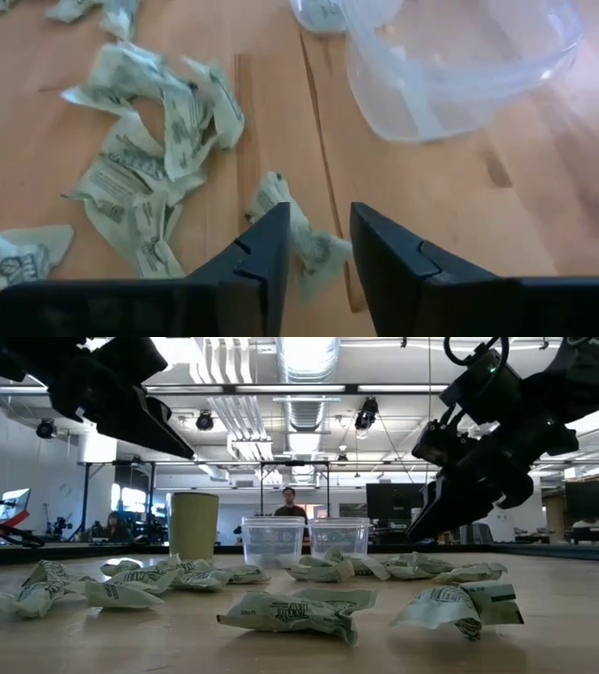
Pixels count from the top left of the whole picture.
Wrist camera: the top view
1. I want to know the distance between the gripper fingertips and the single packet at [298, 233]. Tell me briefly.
The gap between the jaw tips and the single packet at [298, 233] is about 27 mm.
